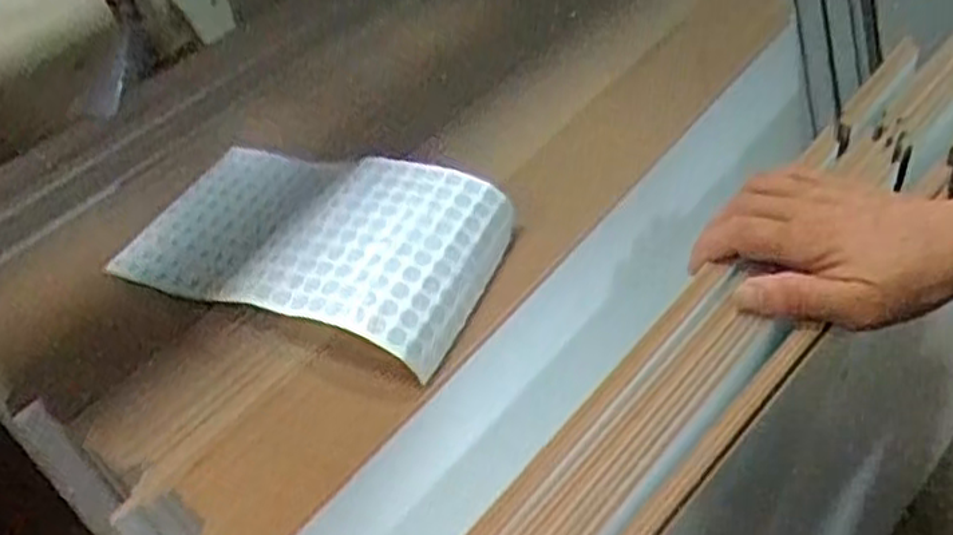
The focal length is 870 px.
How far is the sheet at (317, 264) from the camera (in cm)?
49.4
